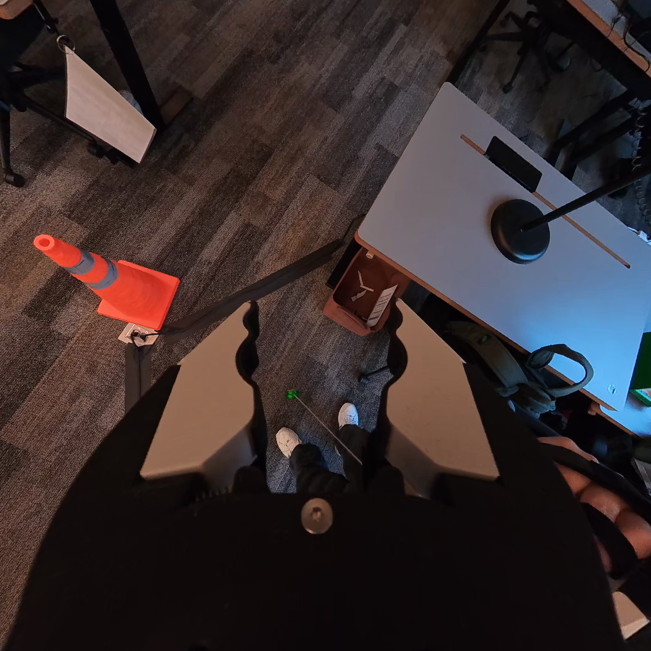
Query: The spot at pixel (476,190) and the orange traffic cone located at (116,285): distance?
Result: 55.3 inches
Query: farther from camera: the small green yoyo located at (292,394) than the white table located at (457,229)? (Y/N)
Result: Y
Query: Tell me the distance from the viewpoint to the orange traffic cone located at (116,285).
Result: 41.5 inches
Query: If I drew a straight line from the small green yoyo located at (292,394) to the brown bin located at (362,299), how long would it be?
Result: 27.8 inches
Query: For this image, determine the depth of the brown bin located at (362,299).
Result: 66.9 inches
